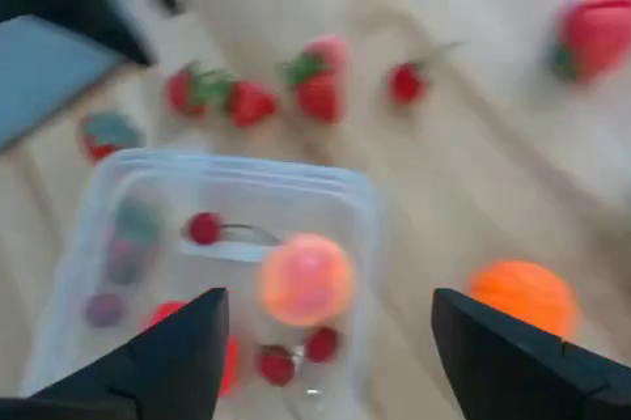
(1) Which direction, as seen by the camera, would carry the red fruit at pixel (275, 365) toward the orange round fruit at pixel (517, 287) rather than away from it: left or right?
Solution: right
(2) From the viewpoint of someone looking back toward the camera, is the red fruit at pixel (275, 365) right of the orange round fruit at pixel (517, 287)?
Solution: yes
